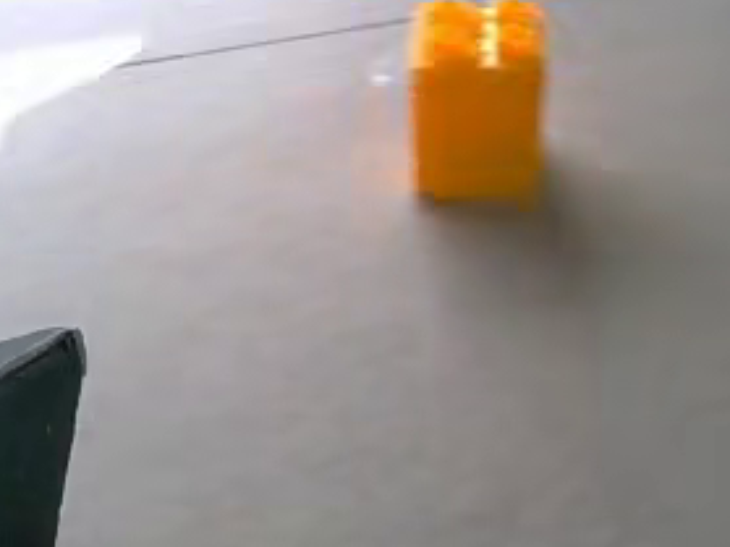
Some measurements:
camera depth of the point at (404, 226) - 24.3 cm
extra camera distance the point at (576, 297) compared to the point at (312, 477) - 3.5 cm
the point at (286, 30) compared to the point at (69, 427), nearer - the point at (69, 427)
the point at (30, 192) depth (from camera) - 26.2 cm
depth reading for the point at (521, 124) - 24.1 cm
d(the point at (69, 427), the point at (286, 30)) - 24.5 cm
straight-line distance the point at (30, 192) to the point at (312, 477) - 12.3 cm
